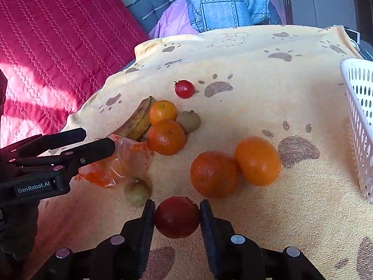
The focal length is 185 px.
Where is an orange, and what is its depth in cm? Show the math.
Pixel: (167, 138)
Opposite edges: (149, 137), (185, 137)
Span in the image = 185 − 149 = 36 px
Actual span ≈ 3.9 cm
Depth = focal length × actual span / span in the image = 185 × 3.9 / 36 = 20.0 cm
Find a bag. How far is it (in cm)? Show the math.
Pixel: (130, 159)
Opposite edges: (99, 186), (139, 142)
Span in the image = √((139 − 99)² + (186 − 142)²) = 59 px
Actual span ≈ 6.0 cm
Depth = focal length × actual span / span in the image = 185 × 6.0 / 59 = 18.8 cm
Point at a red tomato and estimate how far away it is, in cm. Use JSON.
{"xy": [177, 217], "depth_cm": 10.7}
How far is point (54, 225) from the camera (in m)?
0.197
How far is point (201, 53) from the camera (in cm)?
36.9
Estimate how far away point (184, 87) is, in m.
0.258
